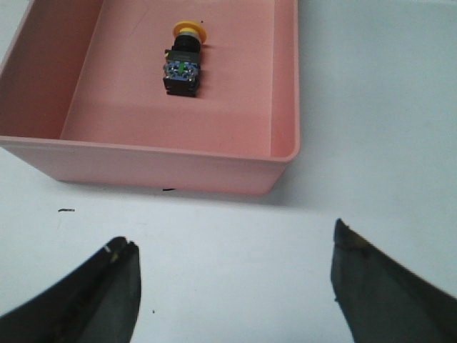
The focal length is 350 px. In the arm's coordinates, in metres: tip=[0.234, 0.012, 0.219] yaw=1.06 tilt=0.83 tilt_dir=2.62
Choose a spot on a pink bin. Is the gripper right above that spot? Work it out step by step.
Pink bin: at (278, 93)
Going straight down, the gripper lands at: (231, 313)
Error right in the picture ≈ 0.051 m
Error up in the picture ≈ 0.204 m
Picture right, in the arm's axes = (cos(yaw), sin(yaw)) = (cos(1.06), sin(1.06)) = (0.489, 0.872)
Picture up, in the arm's axes = (-sin(yaw), cos(yaw)) = (-0.872, 0.489)
Move = error right · picture right + error up · picture up = 0.051 · (0.489, 0.872) + 0.204 · (-0.872, 0.489) = (-0.153, 0.144) m
Goal = tip + move = (0.234, 0.012) + (-0.153, 0.144) = (0.081, 0.156) m
Length of the move = √((-0.153)² + 0.144²) = 0.210 m
Lined up (within 0.02 m)? 0.210 ≥ 0.02, so no
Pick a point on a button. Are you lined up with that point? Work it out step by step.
Button: at (184, 58)
Going straight down, the gripper lands at: (231, 313)
Error right in the picture ≈ -0.048 m
Error up in the picture ≈ 0.248 m
Picture right, in the arm's axes = (cos(yaw), sin(yaw)) = (cos(1.06), sin(1.06)) = (0.489, 0.872)
Picture up, in the arm's axes = (-sin(yaw), cos(yaw)) = (-0.872, 0.489)
Move = error right · picture right + error up · picture up = -0.048 · (0.489, 0.872) + 0.248 · (-0.872, 0.489) = (-0.240, 0.079) m
Goal = tip + move = (0.234, 0.012) + (-0.240, 0.079) = (-0.006, 0.091) m
Length of the move = √((-0.240)² + 0.079²) = 0.253 m
Lined up (within 0.02 m)? 0.253 ≥ 0.02, so no
